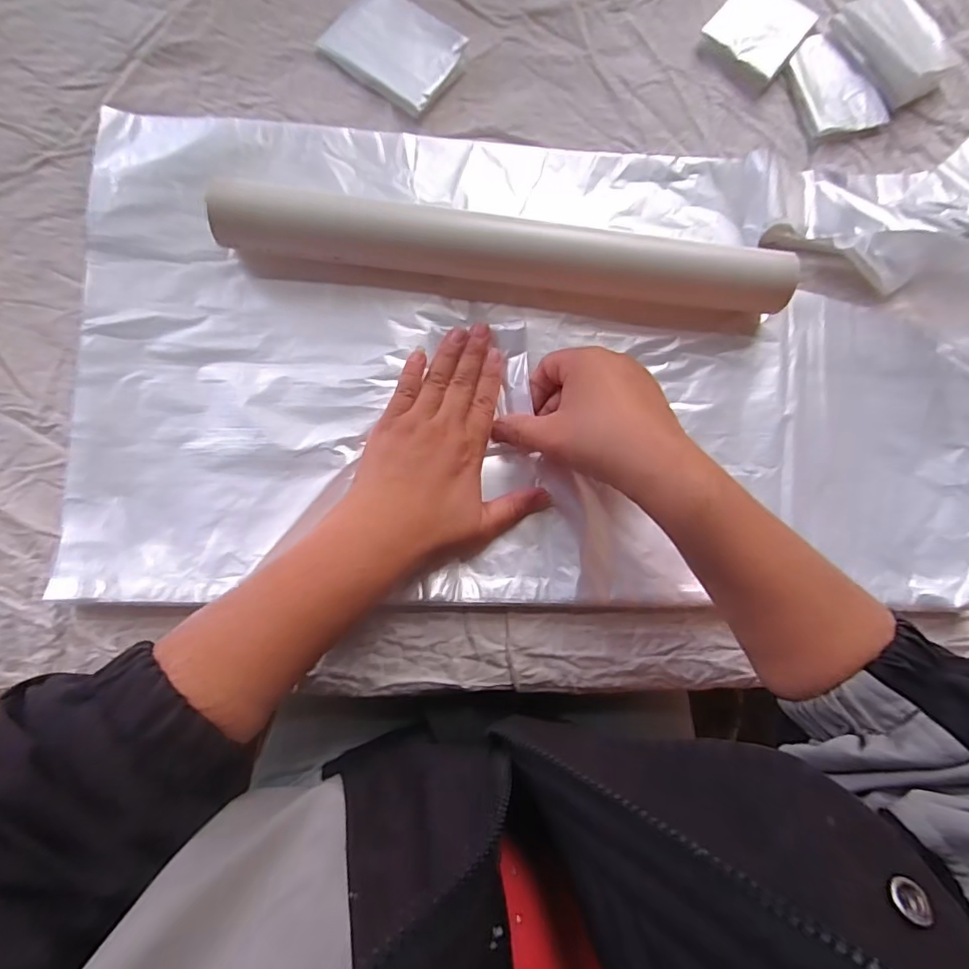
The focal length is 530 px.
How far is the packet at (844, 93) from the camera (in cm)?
40.6
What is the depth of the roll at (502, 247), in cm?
34.1
